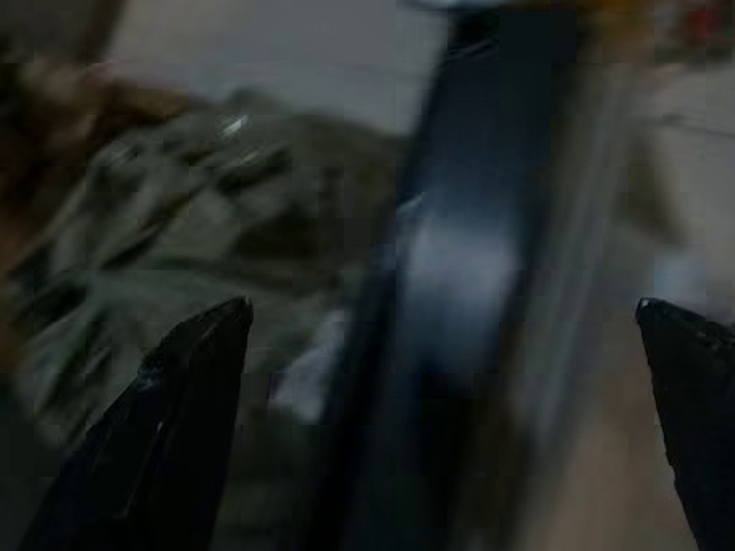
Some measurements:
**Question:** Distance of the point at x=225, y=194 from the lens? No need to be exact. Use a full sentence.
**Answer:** The distance between the lens and the point at x=225, y=194 is 75 cm.

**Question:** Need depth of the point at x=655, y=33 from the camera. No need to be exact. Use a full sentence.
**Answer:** The z-distance from the camera to the point at x=655, y=33 is 96 cm.

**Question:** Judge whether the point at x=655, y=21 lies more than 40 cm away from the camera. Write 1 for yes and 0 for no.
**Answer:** 1

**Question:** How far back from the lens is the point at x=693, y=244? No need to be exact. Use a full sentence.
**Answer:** Along the camera's viewing axis, the point at x=693, y=244 is 97 cm out.

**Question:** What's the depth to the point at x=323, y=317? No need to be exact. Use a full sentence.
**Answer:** The estimated depth of the point at x=323, y=317 from the camera is 77 cm.

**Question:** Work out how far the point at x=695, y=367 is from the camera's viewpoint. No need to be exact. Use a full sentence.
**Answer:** The point at x=695, y=367 has a depth from the camera of 9 cm.

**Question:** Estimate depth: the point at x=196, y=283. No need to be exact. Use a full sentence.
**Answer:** From the viewpoint of this photo, the point at x=196, y=283 is 76 cm away.

